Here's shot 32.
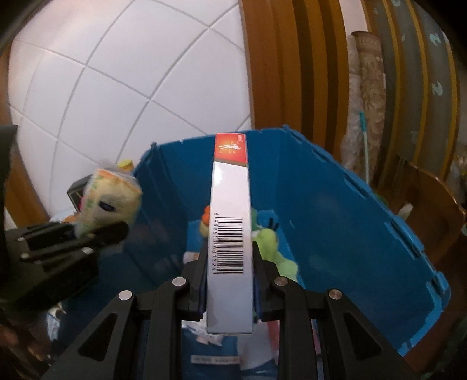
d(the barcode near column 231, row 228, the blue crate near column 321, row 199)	300mm
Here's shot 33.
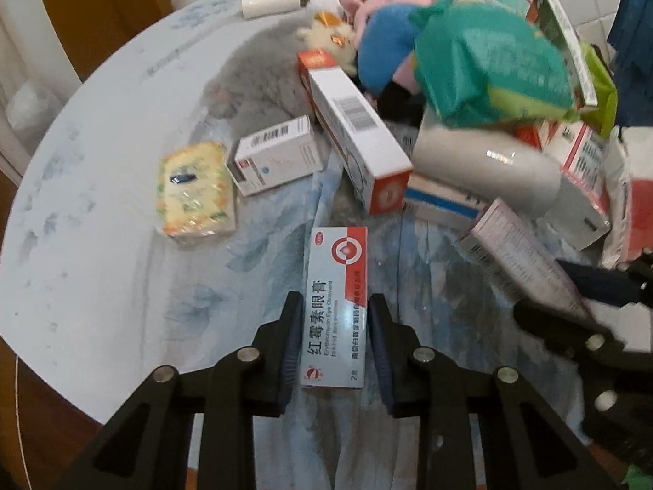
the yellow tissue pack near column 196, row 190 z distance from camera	188mm
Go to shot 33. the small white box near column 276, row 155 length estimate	61mm
